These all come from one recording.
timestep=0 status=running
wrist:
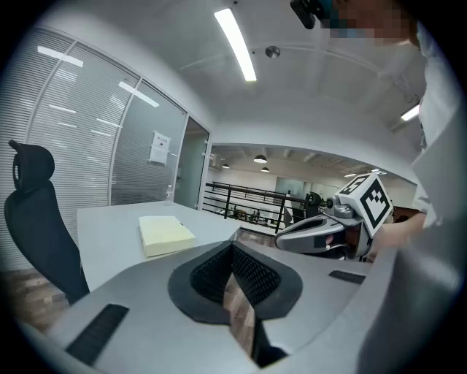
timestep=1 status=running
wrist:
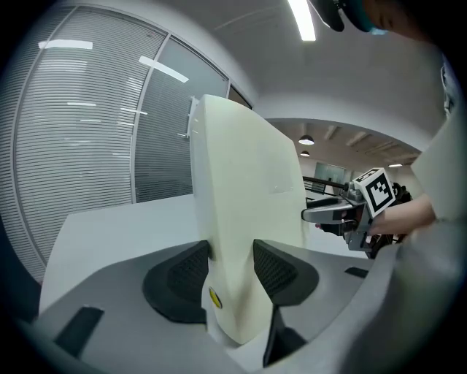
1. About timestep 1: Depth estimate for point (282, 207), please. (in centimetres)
14
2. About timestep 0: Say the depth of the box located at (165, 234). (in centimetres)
46
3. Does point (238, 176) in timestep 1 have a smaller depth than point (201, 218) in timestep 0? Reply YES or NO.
YES
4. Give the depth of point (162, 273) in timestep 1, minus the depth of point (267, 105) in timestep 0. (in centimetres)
-226
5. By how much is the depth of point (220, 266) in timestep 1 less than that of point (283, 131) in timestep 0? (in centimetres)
212
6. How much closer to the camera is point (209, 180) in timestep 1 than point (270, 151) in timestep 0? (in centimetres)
498
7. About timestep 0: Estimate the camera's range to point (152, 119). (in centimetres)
130
